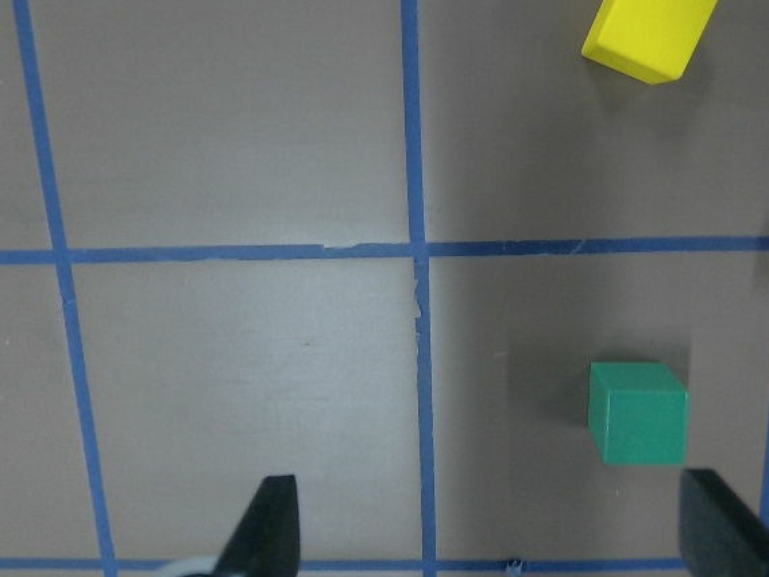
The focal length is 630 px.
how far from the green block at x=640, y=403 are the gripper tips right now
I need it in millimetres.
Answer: 247 millimetres
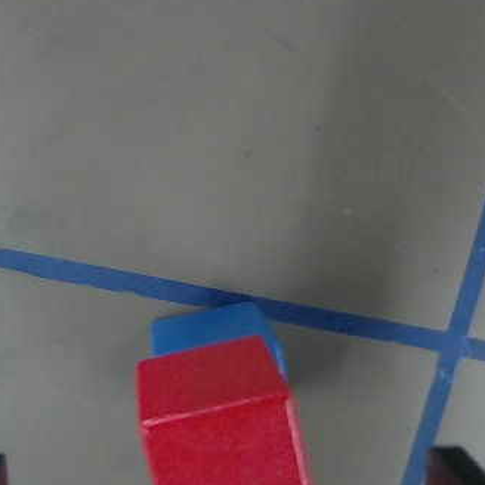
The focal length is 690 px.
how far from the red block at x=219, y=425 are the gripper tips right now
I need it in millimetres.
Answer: 44 millimetres
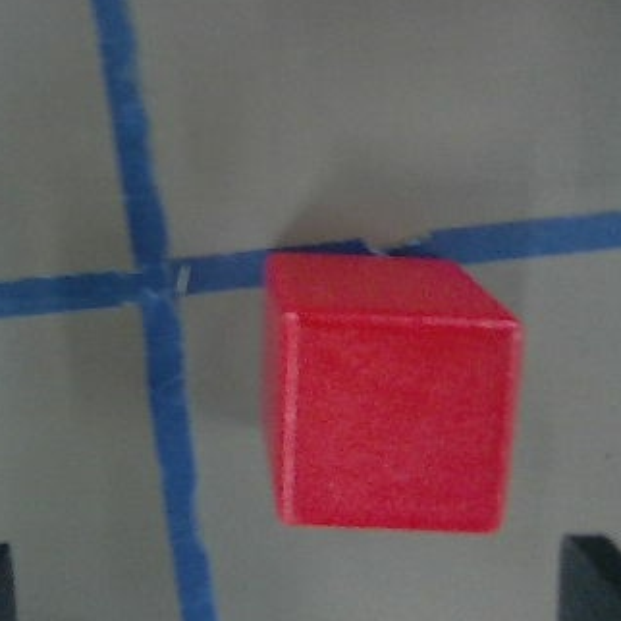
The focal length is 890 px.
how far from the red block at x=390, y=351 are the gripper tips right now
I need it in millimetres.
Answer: 56 millimetres
